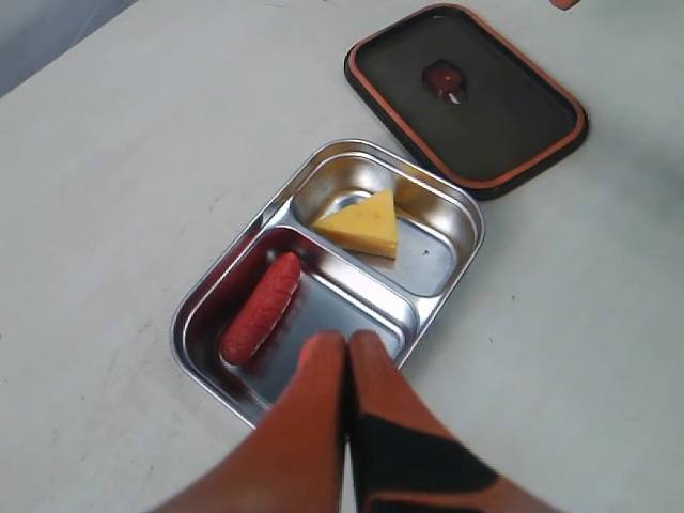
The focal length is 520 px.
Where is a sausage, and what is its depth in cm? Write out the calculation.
Pixel: (269, 299)
Edge pixels: (226, 362), (298, 258)
Size in pixels = √((298 − 226)² + (362 − 258)²) = 126 px
Actual size ≈ 9.5 cm
Depth = focal length × actual size ÷ size in pixels = 520 × 9.5 ÷ 126 = 39.2 cm
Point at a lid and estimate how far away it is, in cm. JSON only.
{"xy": [471, 107], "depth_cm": 50.2}
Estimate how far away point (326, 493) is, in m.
0.062
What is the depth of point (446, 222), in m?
0.426
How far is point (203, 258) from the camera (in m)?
0.455
